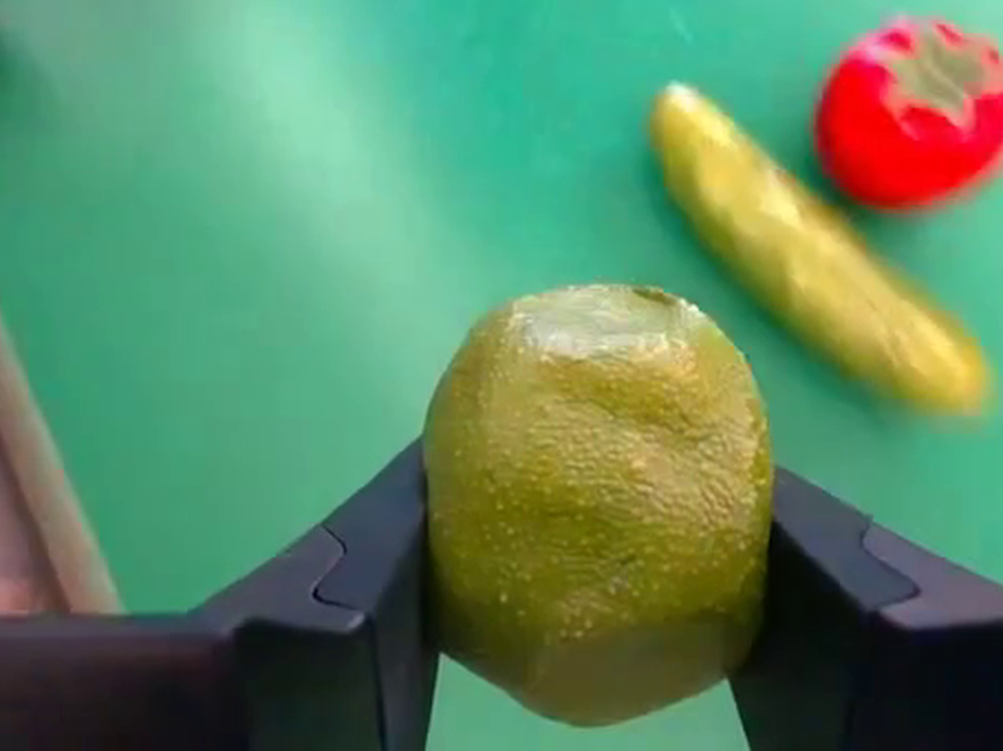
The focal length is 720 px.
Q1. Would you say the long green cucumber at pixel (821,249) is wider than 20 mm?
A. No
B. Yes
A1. B

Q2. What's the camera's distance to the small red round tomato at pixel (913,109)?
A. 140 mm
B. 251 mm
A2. B

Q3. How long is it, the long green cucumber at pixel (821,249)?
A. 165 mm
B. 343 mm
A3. A

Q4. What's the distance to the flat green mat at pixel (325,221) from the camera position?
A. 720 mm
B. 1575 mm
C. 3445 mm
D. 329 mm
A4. D

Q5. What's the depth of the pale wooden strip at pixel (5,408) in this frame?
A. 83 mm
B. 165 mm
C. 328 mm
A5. C

